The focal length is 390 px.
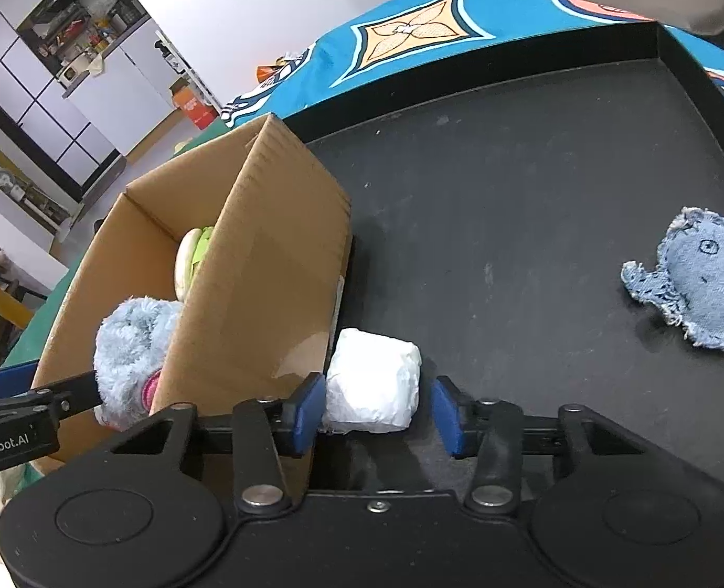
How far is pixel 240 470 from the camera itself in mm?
64

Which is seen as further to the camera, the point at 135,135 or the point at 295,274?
the point at 135,135

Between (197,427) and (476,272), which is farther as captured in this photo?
(476,272)

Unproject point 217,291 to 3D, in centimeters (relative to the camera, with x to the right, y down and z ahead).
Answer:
(-5.2, -0.1, 13.4)

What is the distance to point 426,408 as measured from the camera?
16.9 cm

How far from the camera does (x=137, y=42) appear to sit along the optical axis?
5.732 feet

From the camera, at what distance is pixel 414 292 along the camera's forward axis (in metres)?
0.205

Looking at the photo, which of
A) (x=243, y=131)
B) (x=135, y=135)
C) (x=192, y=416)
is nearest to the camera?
(x=192, y=416)

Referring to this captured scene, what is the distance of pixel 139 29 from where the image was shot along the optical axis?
169.8cm

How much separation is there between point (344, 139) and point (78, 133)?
3.131 meters

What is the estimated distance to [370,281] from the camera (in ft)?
0.734

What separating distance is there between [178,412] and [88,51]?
9.749 feet

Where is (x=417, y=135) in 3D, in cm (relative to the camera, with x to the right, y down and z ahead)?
(4.1, -11.7, 27.1)

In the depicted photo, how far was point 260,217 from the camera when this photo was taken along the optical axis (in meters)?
0.158

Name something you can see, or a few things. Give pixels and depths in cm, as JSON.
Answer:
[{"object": "cardboard box", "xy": [262, 278], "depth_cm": 15.4}, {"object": "blue denim toy", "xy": [703, 284], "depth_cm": 11.6}, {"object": "black tray", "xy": [524, 194], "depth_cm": 20.1}]

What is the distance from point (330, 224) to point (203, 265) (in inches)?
3.29

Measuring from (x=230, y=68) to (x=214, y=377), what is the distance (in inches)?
56.79

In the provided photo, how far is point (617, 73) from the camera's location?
206 mm
